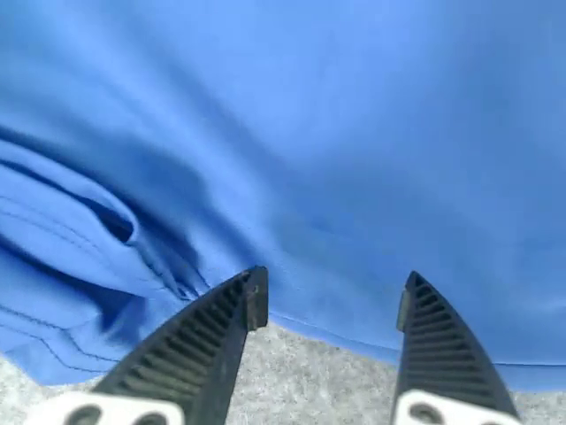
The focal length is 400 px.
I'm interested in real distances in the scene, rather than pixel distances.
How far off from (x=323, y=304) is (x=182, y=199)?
0.219 ft

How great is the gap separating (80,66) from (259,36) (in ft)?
0.19

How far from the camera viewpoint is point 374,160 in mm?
143

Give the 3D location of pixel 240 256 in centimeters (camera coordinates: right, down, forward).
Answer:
(-1.8, 1.5, 14.1)

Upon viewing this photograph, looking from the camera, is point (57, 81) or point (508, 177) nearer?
point (57, 81)

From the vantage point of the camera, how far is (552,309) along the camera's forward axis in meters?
0.17

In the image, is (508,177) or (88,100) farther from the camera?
(508,177)

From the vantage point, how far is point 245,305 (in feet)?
0.37

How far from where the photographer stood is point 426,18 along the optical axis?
0.443 feet

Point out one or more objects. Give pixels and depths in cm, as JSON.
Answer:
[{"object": "blue shirt", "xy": [309, 132], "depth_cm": 13.6}]

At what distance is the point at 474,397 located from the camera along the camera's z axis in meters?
0.08

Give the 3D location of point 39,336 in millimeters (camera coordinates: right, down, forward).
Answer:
(-84, 41, 134)

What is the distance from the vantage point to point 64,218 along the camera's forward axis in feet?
0.40

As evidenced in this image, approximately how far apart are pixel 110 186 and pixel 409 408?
10.7 centimetres

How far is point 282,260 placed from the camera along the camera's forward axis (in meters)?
0.15

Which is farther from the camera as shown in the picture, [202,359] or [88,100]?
[88,100]

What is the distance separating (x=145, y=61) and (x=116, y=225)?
0.172 ft

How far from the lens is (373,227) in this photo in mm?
151
